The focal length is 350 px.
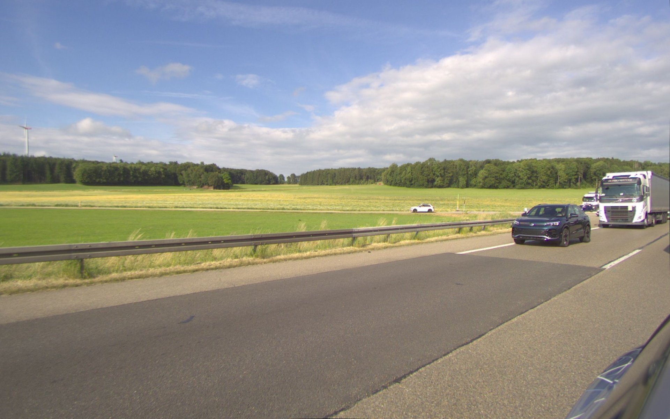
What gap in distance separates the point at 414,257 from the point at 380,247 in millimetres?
2519

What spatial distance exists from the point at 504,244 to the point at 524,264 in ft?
16.7

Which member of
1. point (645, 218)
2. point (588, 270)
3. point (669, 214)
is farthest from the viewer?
point (669, 214)

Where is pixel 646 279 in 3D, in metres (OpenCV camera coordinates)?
(6.40, 1.45, 7.02)

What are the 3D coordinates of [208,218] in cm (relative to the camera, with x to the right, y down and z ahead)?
(-1940, 193, 5497)

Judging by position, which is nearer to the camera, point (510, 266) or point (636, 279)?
point (636, 279)

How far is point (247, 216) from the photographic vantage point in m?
60.8

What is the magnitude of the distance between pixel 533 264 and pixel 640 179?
2115 cm

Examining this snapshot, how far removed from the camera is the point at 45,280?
657 cm

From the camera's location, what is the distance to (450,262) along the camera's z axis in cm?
936

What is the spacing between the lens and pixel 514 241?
1501 cm

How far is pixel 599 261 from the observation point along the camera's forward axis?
31.2ft

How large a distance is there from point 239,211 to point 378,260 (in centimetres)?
6399

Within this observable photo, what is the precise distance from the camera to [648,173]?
23666 mm

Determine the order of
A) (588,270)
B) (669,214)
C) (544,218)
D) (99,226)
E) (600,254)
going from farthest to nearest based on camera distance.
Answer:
(99,226)
(669,214)
(544,218)
(600,254)
(588,270)

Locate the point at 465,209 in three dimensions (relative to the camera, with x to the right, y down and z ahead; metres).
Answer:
(24.67, 0.64, 63.19)

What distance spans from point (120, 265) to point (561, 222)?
15.2 metres

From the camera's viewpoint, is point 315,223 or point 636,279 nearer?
point 636,279

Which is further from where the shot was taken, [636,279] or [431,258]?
[431,258]

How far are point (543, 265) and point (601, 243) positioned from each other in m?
7.45

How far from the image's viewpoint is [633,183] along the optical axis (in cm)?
2356

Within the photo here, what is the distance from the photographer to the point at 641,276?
739 cm

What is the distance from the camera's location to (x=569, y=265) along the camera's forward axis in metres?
8.77
